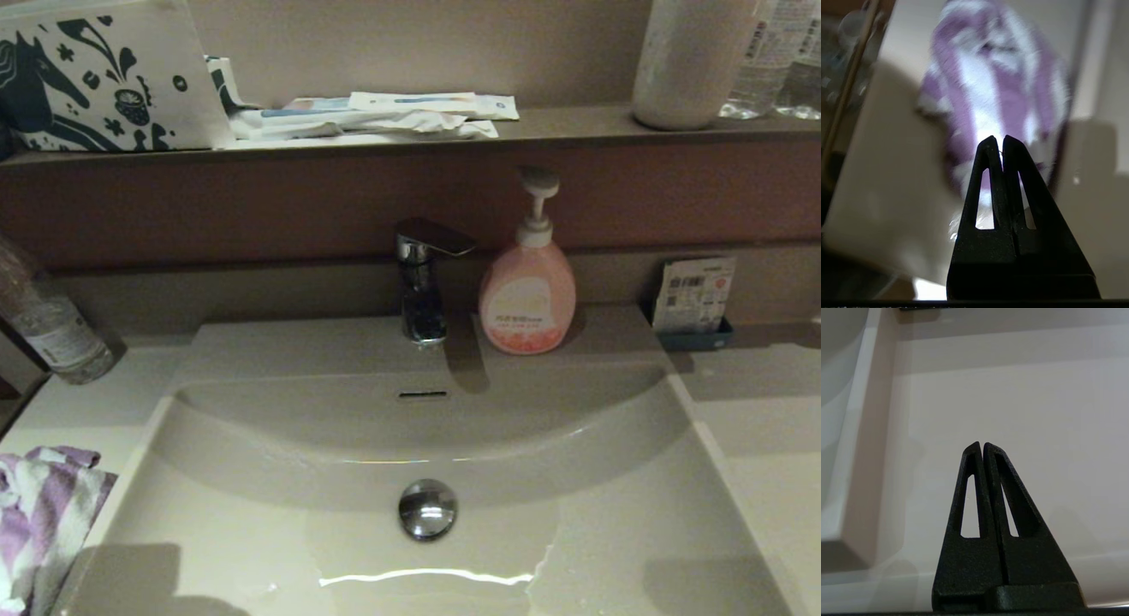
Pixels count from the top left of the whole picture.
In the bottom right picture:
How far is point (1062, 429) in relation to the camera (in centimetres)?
29.3

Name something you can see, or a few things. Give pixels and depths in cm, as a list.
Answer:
- bare counter [1053, 414]: 30.5 cm

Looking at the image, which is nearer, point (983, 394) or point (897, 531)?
point (897, 531)

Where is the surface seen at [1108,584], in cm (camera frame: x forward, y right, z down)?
(20.4, 9.8, 9.0)

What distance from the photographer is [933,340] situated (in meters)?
0.389

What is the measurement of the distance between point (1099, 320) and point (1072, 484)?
28.5 centimetres

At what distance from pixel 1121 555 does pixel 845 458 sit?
22.7 cm

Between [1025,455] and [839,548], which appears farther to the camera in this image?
[1025,455]

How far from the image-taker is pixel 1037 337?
38.6cm

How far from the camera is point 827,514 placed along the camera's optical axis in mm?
176

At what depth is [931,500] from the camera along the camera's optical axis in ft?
0.816

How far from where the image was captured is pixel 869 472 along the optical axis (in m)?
0.233

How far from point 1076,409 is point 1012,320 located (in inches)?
7.50

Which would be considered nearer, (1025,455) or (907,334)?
(1025,455)

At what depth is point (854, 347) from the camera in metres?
0.376

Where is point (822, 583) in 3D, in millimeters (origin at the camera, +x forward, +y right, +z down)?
(205, -117, 93)

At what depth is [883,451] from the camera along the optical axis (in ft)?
0.906

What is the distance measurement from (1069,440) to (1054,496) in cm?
6.9
